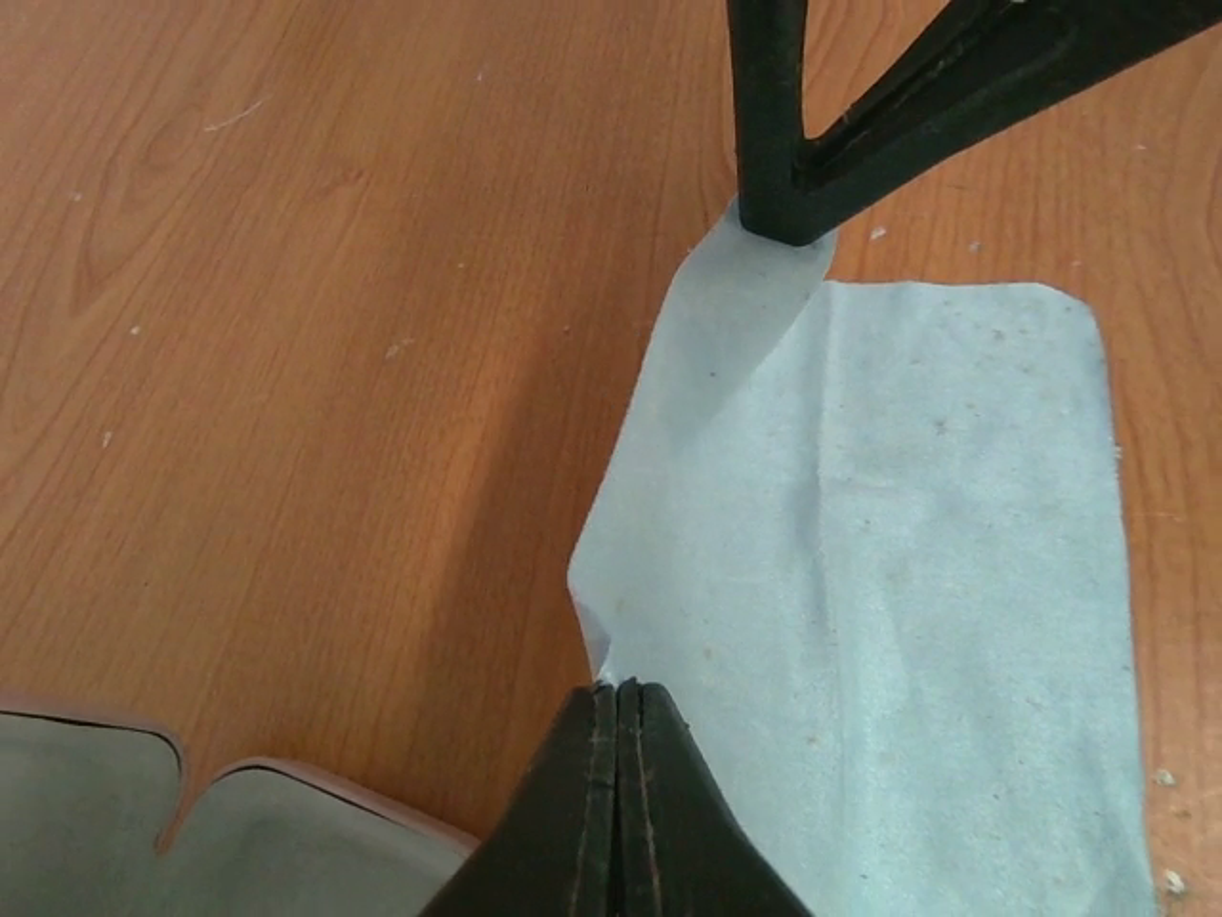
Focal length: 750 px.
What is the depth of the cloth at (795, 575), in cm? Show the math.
Actual span: about 11.1 cm
Edges: (574, 594), (1124, 548)
Apparent span = sqrt((1124 - 574)^2 + (594 - 548)^2) = 552 px
Depth = focal length * actual span / apparent span = 750 * 11.1 / 552 = 15.1 cm
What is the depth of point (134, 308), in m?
0.224
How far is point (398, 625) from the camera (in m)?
0.169
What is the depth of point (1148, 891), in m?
0.127
